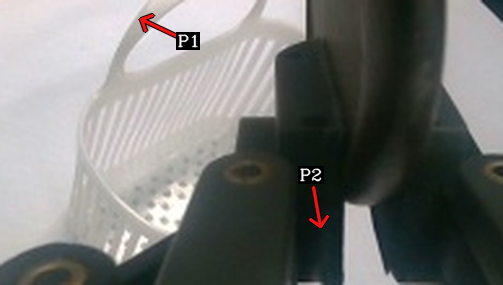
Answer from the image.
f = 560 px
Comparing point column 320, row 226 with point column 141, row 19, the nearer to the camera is point column 320, row 226.
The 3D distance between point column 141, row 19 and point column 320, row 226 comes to 14.5cm.
